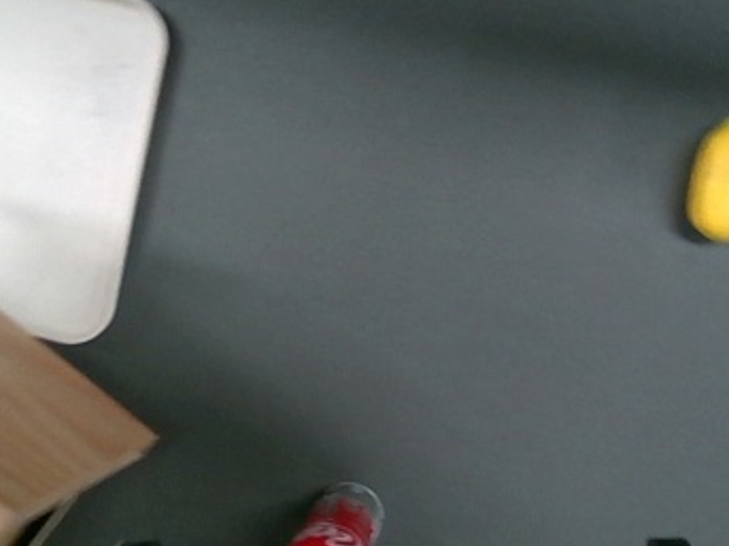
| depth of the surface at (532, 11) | 59.6 centimetres. |
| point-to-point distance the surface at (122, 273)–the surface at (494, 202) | 29.1 centimetres. |
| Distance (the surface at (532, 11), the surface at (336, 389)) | 32.1 centimetres. |
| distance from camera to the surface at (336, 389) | 63.8 centimetres. |
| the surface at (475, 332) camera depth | 62.0 centimetres. |
